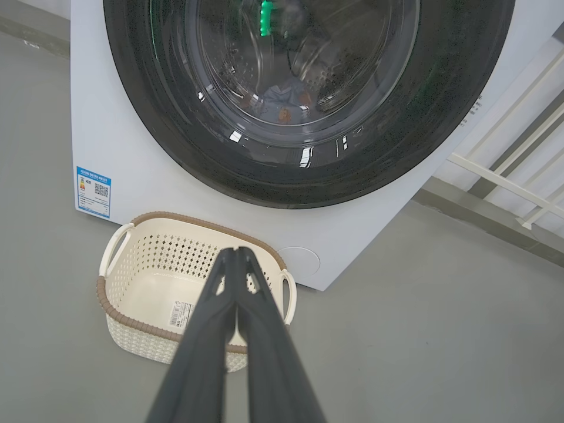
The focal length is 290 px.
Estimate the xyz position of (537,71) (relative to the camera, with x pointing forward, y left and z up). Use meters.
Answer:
(1.162, -0.974, 0.534)

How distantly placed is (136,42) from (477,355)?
100.2cm

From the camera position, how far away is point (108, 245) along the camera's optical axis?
38.4 cm

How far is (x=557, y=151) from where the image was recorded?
51.76 inches

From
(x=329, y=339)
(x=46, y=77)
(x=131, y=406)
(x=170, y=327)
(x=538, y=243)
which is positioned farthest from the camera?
(x=538, y=243)

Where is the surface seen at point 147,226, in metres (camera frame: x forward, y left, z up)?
(0.475, 0.235, -0.027)

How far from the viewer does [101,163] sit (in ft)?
1.54

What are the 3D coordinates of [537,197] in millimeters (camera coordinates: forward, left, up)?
(1378, -1125, 65)

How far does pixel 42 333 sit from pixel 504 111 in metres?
1.68

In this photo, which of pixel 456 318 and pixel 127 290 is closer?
pixel 127 290

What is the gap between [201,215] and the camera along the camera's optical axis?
0.54 m

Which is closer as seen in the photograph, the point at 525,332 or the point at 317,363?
the point at 317,363

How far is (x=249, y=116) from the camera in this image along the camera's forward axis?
0.44m

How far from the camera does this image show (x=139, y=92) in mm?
368

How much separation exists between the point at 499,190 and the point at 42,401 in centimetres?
179.8

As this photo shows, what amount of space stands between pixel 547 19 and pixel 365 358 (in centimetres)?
60.8

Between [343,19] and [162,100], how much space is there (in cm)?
26.1

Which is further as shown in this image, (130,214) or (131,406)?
(130,214)

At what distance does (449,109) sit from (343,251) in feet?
1.02

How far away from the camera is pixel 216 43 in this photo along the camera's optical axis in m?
0.38

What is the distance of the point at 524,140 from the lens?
1348 mm

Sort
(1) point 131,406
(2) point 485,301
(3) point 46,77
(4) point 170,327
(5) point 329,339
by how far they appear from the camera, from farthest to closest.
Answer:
(2) point 485,301
(3) point 46,77
(5) point 329,339
(4) point 170,327
(1) point 131,406

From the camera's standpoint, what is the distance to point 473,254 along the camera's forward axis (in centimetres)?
123.3
